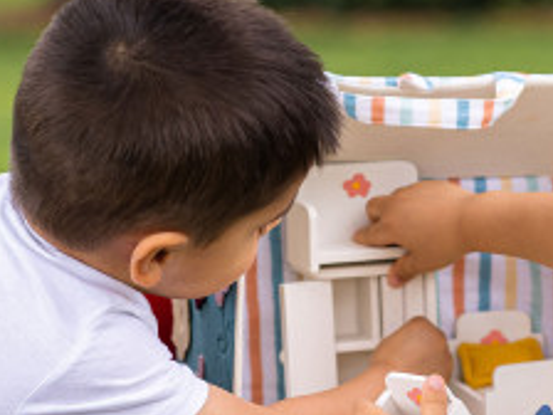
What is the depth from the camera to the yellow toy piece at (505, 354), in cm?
206.6
